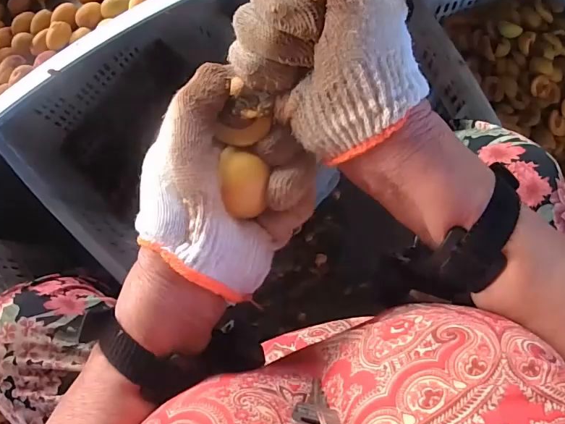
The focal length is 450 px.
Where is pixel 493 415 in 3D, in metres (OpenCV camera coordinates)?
(0.084, 0.077, 0.146)

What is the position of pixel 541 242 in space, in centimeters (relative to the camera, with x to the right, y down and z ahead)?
(13.7, 1.1, 20.7)

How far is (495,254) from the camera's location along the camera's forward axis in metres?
0.210

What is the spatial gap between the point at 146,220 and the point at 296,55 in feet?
0.372

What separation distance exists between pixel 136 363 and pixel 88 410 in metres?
0.044

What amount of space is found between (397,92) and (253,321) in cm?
62.5

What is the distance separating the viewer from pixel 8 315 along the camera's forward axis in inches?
13.25

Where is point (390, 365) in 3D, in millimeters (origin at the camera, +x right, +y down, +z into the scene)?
(50, 69, 191)

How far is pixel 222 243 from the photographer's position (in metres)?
0.222

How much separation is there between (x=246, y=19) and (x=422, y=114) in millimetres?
101

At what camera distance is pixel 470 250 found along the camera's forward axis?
0.211m

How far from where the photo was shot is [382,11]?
18.5 centimetres

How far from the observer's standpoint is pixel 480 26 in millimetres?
662

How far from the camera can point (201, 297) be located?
231mm

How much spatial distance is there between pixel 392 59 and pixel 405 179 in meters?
0.059

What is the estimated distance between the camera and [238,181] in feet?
0.742

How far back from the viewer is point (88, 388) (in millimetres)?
218
